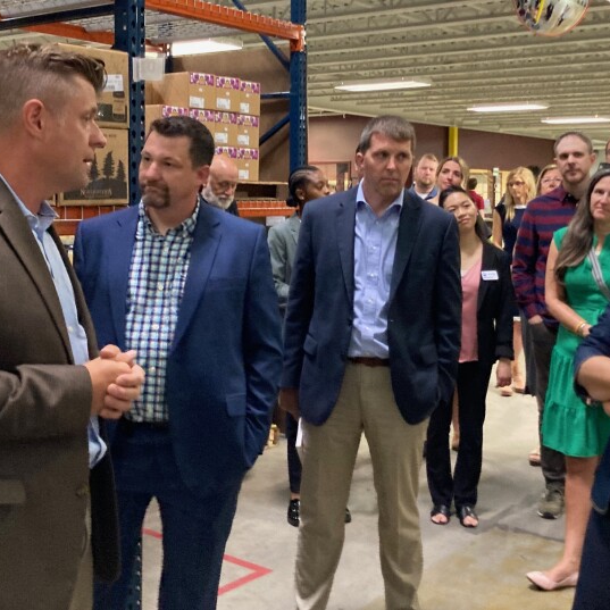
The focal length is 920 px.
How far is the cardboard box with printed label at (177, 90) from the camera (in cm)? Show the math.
Edges: (146, 88), (215, 92)
Real size ≈ 33.1 cm
Apparent size = sqrt((215 - 146)^2 + (92 - 88)^2) = 69 px
Depth = focal length * real size / apparent size = 920 * 33.1 / 69 = 441.3 cm
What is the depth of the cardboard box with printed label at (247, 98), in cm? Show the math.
Edges: (250, 81), (249, 114)
Real size ≈ 17.5 cm
Apparent size = sqrt((250 - 249)^2 + (114 - 81)^2) = 33 px
Depth = focal length * real size / apparent size = 920 * 17.5 / 33 = 487.9 cm
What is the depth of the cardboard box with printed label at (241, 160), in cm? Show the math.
Edges: (216, 157), (259, 157)
Real size ≈ 22.6 cm
Apparent size = 259 - 216 = 43 px
Depth = focal length * real size / apparent size = 920 * 22.6 / 43 = 483.5 cm
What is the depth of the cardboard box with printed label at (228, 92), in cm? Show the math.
Edges: (227, 77), (227, 111)
Real size ≈ 17.5 cm
Apparent size = 111 - 77 = 34 px
Depth = focal length * real size / apparent size = 920 * 17.5 / 34 = 473.5 cm
